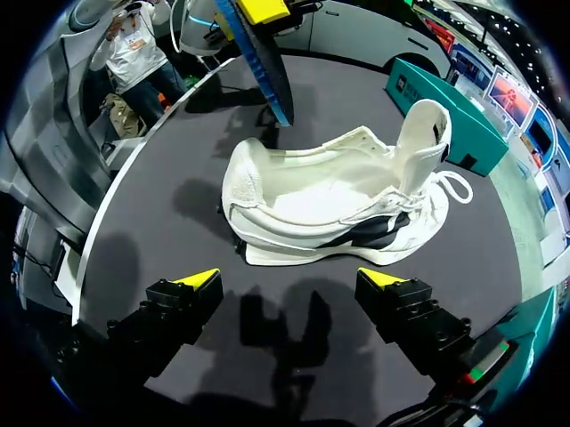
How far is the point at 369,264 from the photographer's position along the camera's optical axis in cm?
20.3

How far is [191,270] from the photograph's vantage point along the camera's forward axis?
0.617 feet

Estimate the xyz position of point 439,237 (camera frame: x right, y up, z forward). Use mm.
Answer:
(236, -53, 225)

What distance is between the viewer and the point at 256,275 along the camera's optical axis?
192mm

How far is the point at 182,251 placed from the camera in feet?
0.654

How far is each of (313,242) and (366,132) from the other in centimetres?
10.2

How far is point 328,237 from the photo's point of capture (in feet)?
0.473

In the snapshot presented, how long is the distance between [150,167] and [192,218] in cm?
15.9

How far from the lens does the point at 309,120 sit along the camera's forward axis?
35.1 cm

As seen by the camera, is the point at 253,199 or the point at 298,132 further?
the point at 298,132

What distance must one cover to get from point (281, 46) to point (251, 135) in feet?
7.836

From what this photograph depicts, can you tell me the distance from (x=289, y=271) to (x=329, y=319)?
70 millimetres

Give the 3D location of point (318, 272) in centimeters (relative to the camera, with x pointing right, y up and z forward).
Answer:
(3.2, -7.5, 19.7)

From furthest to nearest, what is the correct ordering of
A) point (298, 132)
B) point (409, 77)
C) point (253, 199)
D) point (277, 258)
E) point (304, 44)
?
point (304, 44) > point (409, 77) > point (298, 132) > point (277, 258) > point (253, 199)

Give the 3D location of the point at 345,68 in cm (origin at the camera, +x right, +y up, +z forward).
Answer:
(23.0, 56.1, 60.8)

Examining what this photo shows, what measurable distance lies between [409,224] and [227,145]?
0.962ft

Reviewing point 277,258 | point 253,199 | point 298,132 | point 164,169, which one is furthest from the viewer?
point 298,132

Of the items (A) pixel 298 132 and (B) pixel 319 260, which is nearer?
(B) pixel 319 260

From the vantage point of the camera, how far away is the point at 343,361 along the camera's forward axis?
0.466ft

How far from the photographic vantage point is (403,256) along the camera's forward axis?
19.5 cm

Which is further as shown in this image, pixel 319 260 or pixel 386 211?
pixel 319 260

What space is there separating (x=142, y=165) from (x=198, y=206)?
18.3 cm

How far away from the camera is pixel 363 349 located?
149mm
